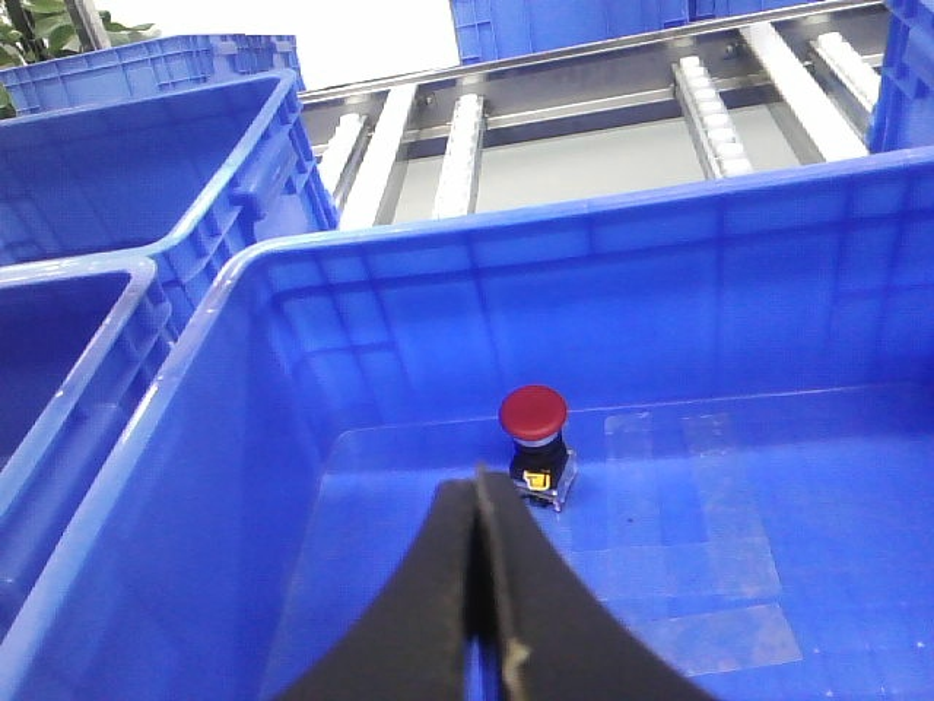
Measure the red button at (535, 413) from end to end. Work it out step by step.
Actual size ≈ 3.8 cm
Edges: (499, 413), (566, 413)
Size in pixels = 566 - 499 = 67 px
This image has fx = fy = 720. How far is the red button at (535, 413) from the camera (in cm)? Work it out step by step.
Depth = focal length × actual size / size in pixels = 720 × 3.8 / 67 = 40.8 cm
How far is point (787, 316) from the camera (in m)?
0.431
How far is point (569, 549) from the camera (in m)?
0.426
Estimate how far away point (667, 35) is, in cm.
99.4
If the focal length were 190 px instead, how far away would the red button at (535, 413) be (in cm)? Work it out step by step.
Depth = focal length × actual size / size in pixels = 190 × 3.8 / 67 = 10.8 cm
